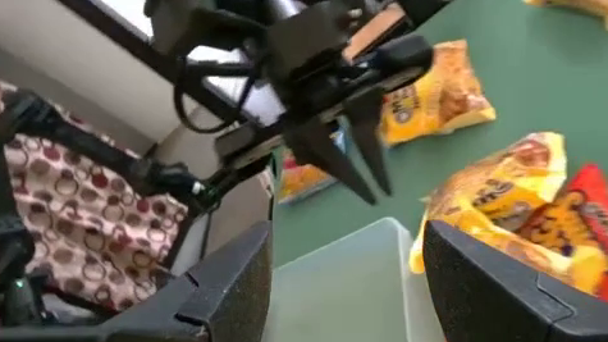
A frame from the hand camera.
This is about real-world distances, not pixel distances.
1. How long would a straight line from pixel (78, 81) to pixel (392, 140) be? Round it.
Around 3.9 m.
2. Depth estimate for pixel (584, 137), please. Round it.
0.4 m.
3. Tell me: pixel (306, 276) or pixel (78, 81), which is nearer the camera?
Pixel (306, 276), it seems.
4. How far off is pixel (80, 293) from whoever took this picture? Round it.
Around 2.4 m.
